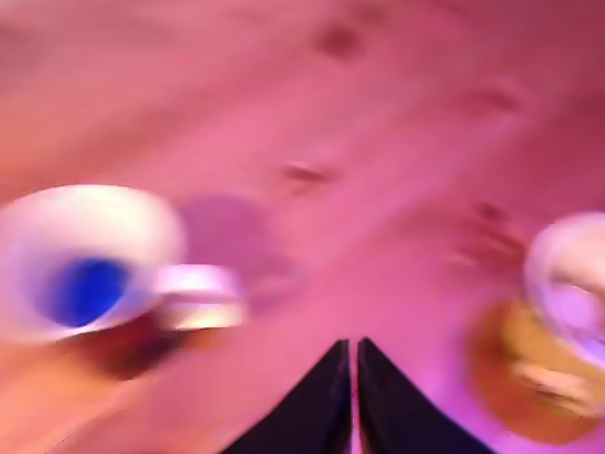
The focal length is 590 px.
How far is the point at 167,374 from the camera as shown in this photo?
12.71 inches

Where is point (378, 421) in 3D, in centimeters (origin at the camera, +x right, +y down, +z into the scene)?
(1.2, 3.1, 9.5)

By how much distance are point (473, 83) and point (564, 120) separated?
7.1 centimetres

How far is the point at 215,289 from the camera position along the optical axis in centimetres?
31.8

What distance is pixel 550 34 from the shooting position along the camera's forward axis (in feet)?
1.542

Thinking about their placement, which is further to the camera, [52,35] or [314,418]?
[52,35]

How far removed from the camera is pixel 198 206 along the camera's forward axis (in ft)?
1.259

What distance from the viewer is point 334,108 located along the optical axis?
42.9 centimetres

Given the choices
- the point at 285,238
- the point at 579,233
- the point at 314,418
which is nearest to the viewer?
the point at 314,418

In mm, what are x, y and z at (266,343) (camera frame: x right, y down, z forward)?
(-20, 66, 331)

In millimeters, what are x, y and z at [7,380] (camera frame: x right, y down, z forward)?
(-158, 83, 322)

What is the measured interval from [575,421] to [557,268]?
0.082 m

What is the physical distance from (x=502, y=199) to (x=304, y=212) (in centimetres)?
13.0

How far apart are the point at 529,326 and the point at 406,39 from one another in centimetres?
27.4

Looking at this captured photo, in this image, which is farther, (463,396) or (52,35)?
(52,35)

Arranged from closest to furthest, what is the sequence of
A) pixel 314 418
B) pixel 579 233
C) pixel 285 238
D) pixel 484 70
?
pixel 314 418 < pixel 579 233 < pixel 285 238 < pixel 484 70

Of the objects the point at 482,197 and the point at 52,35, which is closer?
the point at 482,197

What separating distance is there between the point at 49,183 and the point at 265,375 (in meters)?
0.197

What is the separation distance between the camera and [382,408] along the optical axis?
9.8cm

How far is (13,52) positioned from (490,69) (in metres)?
0.368

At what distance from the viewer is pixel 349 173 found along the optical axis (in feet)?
1.301

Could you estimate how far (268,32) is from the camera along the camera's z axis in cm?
47.5

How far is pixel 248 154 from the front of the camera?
407 millimetres
